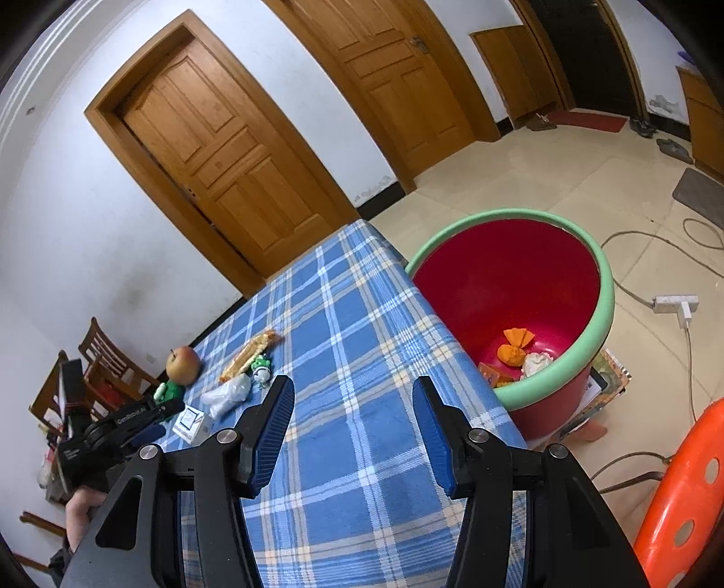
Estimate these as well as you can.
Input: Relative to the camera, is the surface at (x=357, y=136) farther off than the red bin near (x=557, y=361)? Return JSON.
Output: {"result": true}
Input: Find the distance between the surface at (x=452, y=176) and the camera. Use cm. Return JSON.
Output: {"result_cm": 164.5}
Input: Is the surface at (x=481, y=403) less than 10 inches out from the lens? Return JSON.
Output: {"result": true}
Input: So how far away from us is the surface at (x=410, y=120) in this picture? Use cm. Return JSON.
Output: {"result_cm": 169.2}
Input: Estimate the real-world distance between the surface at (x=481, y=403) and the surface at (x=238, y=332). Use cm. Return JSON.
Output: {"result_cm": 40.2}
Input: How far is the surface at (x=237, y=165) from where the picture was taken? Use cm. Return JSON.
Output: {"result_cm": 161.5}
